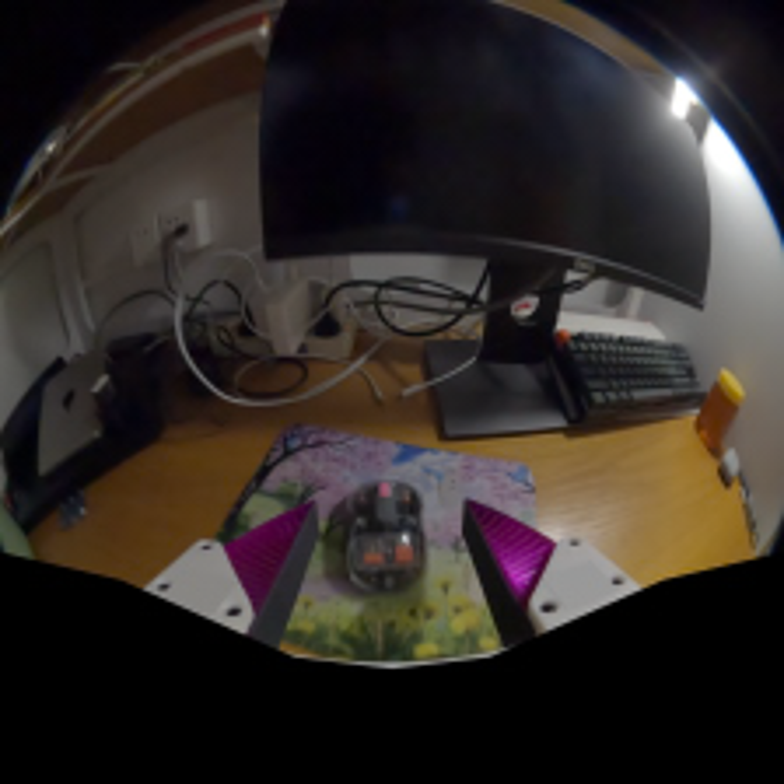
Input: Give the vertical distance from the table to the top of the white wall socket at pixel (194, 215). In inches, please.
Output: 9.8 inches.
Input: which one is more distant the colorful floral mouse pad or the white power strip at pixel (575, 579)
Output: The colorful floral mouse pad.
